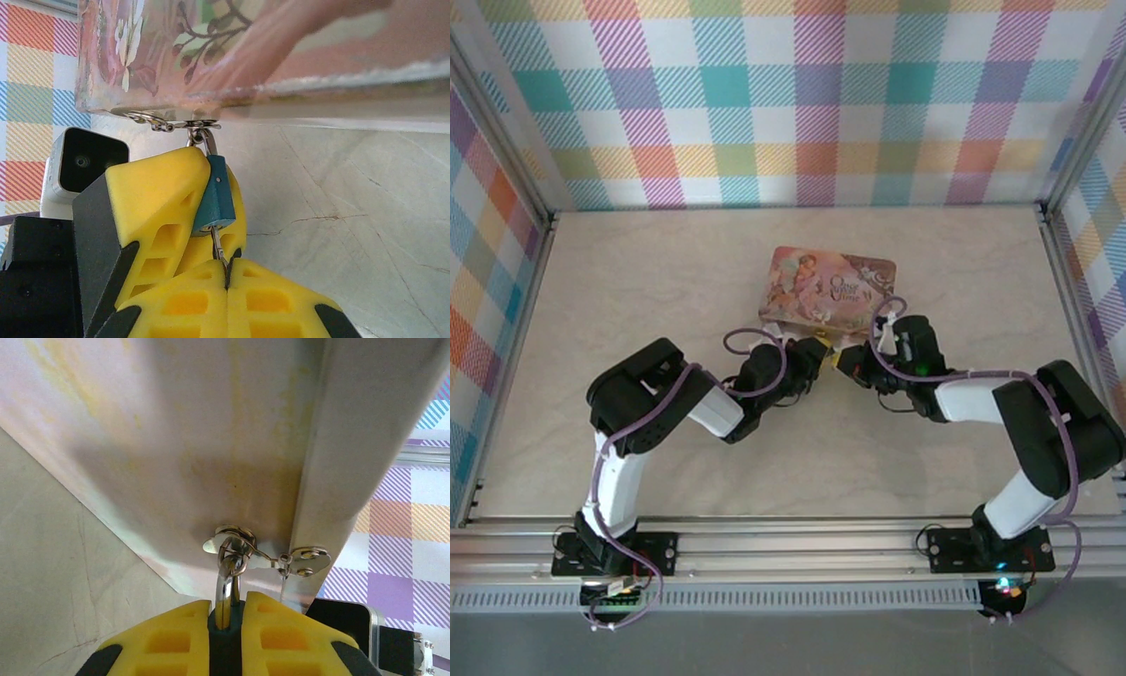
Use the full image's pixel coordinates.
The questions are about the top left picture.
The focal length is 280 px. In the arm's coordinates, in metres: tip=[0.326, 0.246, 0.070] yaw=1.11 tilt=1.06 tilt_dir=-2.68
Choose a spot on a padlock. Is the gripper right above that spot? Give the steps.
Padlock: at (213, 193)
Where the gripper would land: (330, 252)
Error right in the image ≈ -0.003 m
Error up in the image ≈ 0.027 m
Image right, in the arm's axes = (cos(yaw), sin(yaw)) = (cos(1.11), sin(1.11)) = (0.445, 0.896)
Image up, in the arm's axes = (-sin(yaw), cos(yaw)) = (-0.896, 0.445)
Move = error right × image right + error up × image up = -0.003 × (0.445, 0.896) + 0.027 × (-0.896, 0.445) = (-0.026, 0.009) m
Target = tip + move = (0.326, 0.246) + (-0.026, 0.009) = (0.300, 0.255) m
Distance to move = √((-0.026)² + 0.009²) = 0.028 m
Lined up (within 0.02 m)? 0.028 ≥ 0.02, so no
